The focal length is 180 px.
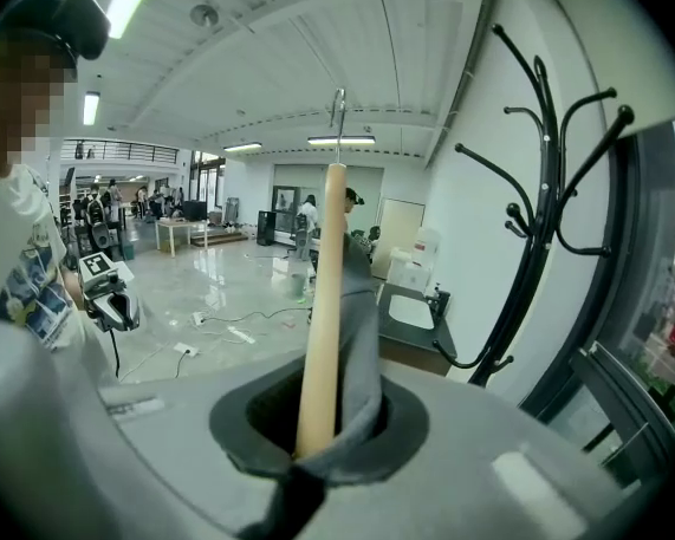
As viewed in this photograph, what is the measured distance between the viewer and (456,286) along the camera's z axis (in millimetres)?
1082

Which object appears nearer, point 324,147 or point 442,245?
point 442,245

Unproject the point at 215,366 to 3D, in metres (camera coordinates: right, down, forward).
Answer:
(-0.982, 0.814, 1.192)

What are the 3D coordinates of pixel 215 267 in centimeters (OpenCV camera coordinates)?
(-229.0, -1.9, 294.4)

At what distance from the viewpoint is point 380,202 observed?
4139 mm

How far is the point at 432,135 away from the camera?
2431 mm

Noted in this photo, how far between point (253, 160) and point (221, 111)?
104.66 inches

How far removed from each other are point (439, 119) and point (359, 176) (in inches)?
107.52

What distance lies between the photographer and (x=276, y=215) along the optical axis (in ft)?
16.713

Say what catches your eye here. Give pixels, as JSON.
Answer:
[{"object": "black coat rack", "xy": [543, 192]}, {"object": "wooden hanger", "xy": [323, 300]}]

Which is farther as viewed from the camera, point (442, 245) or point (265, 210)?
point (265, 210)

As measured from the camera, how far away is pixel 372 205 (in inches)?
170.63

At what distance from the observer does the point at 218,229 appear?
15.872 ft

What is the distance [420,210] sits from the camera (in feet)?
11.993

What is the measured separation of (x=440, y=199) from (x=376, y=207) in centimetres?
228.2

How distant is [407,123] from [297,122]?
72.91 inches

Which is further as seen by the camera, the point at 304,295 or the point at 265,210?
the point at 265,210

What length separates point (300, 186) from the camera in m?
4.701
